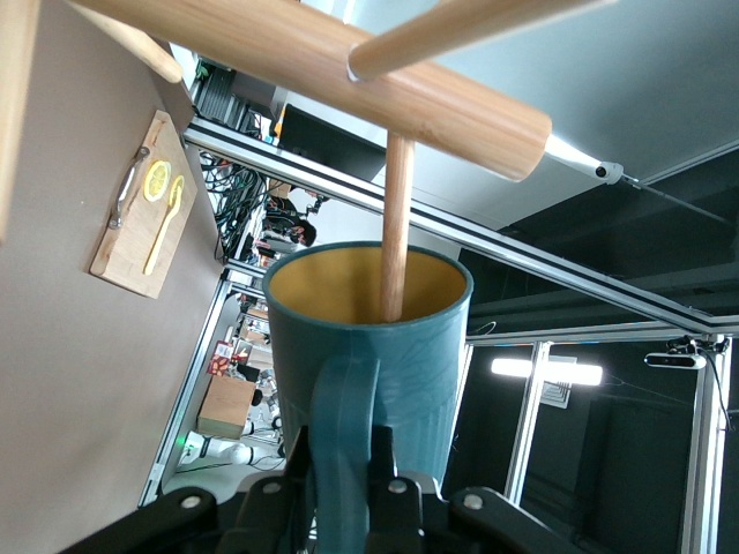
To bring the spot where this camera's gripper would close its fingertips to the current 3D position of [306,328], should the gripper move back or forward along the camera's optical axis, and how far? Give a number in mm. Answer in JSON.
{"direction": "back", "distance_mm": 21}

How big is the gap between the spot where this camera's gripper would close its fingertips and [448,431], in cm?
4.3

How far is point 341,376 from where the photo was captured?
13.5cm

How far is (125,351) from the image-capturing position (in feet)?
2.75

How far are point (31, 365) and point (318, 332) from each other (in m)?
0.51

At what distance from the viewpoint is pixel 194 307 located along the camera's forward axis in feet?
4.85

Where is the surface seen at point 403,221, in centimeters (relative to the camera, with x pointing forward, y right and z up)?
(16.2, 1.1, 2.2)

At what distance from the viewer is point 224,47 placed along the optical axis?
12.5 centimetres

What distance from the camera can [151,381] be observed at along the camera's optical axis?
1176 mm

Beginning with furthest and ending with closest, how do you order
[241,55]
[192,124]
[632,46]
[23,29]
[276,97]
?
1. [632,46]
2. [276,97]
3. [192,124]
4. [23,29]
5. [241,55]

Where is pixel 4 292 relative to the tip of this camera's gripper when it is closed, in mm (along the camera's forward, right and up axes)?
(233, -321, 53)

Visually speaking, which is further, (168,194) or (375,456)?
(168,194)

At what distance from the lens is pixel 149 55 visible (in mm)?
190

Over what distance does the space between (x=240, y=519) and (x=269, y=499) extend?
1.2 cm

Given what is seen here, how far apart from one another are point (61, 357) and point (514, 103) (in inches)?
24.74

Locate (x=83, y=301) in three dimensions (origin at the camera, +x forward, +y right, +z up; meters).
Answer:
(0.575, -0.375, -0.026)

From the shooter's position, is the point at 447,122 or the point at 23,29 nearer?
the point at 447,122

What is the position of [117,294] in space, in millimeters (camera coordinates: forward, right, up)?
(689, -397, -20)

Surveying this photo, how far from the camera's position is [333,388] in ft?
0.43

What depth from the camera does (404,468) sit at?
163 millimetres

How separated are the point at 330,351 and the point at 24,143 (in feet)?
1.22

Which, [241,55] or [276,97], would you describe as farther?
[276,97]

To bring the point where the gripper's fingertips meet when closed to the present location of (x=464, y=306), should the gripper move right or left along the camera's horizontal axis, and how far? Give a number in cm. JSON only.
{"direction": "right", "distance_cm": 4.3}

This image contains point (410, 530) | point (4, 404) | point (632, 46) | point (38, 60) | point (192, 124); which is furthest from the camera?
point (632, 46)

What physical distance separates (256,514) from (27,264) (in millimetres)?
440

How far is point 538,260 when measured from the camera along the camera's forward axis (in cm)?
86.9

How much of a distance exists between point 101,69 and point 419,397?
1.542ft
